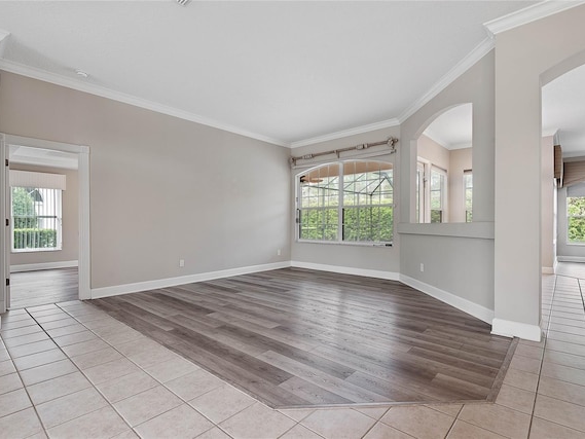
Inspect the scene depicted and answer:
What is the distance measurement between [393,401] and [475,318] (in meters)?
2.10

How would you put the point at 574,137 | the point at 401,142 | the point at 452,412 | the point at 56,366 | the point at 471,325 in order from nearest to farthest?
the point at 452,412, the point at 56,366, the point at 471,325, the point at 401,142, the point at 574,137

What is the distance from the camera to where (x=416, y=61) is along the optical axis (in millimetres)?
3502

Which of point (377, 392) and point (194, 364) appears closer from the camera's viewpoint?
point (377, 392)

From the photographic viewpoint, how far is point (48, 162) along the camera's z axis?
7085mm

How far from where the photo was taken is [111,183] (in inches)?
167

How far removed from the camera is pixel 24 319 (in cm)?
324

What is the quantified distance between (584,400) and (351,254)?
439cm

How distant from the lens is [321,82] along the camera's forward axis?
4013 millimetres

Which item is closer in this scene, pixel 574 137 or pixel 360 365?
pixel 360 365

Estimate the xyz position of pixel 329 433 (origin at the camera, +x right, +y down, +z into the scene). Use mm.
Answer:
(185, 1081, 1528)

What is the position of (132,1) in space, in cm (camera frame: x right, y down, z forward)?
(-134, -182, 248)

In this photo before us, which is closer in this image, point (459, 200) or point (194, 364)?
point (194, 364)

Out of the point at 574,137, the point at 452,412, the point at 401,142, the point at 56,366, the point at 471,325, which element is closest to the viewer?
the point at 452,412

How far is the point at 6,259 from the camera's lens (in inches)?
138

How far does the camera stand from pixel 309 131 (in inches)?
246

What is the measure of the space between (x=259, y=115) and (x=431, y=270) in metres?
3.74

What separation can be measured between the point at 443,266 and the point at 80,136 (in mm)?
5220

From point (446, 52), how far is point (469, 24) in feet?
1.58

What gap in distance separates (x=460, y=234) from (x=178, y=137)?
4454mm

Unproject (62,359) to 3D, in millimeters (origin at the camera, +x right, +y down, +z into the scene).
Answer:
(-1801, 1091, 2296)

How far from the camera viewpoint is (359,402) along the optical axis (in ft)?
5.89

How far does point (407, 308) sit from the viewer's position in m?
3.73
